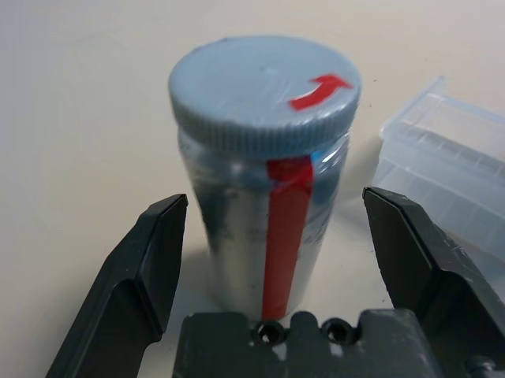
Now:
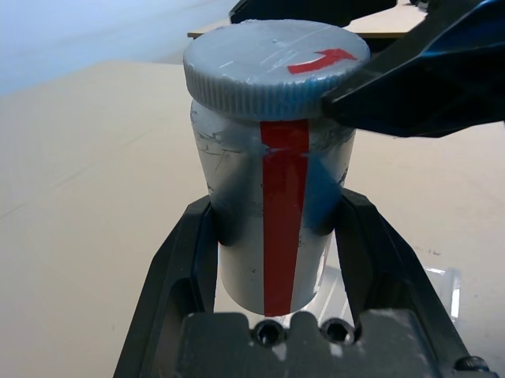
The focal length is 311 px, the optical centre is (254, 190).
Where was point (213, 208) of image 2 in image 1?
on the gripper
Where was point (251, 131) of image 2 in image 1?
moved
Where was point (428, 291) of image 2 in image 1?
on the gripper
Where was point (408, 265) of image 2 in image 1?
on the gripper
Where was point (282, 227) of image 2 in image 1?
moved
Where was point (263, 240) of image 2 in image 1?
moved
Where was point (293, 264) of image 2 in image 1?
moved
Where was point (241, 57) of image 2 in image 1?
moved
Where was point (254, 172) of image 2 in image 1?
moved
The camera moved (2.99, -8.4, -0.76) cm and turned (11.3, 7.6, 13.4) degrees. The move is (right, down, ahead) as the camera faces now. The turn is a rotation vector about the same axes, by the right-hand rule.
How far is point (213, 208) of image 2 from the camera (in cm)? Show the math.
In image 1: it moves with the camera, so can't triangulate
Depth ≈ 10.7 cm
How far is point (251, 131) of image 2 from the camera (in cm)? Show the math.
In image 1: it moved, so can't triangulate
Depth ≈ 8.0 cm
